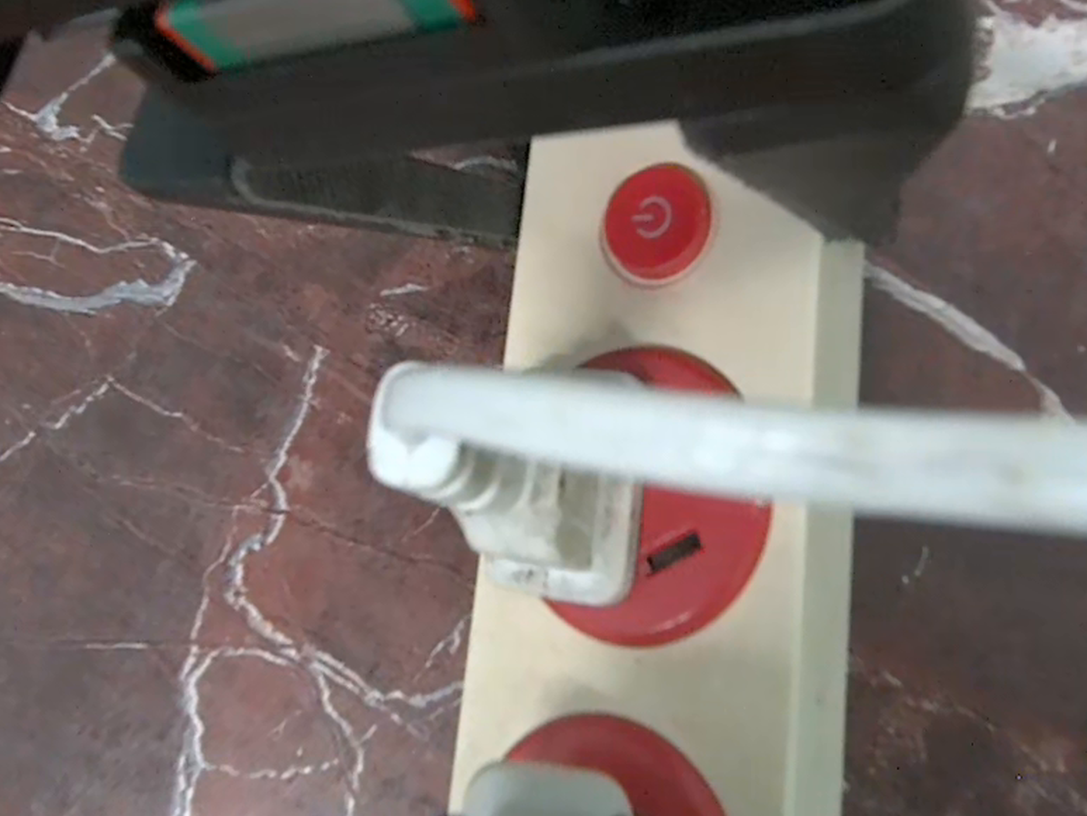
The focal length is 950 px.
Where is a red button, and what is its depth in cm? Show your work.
Position in the image: (664, 208)
Edges: (619, 184), (695, 260)
Size in the image = sqrt((695 - 619)^2 + (260 - 184)^2) = 107 px
Real size: about 1.5 cm
Depth = focal length * real size / size in the image = 950 * 1.5 / 107 = 13.3 cm
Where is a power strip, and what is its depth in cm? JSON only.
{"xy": [757, 301], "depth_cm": 12.7}
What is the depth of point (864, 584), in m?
0.15
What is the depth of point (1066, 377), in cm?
15.5
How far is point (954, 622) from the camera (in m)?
0.15
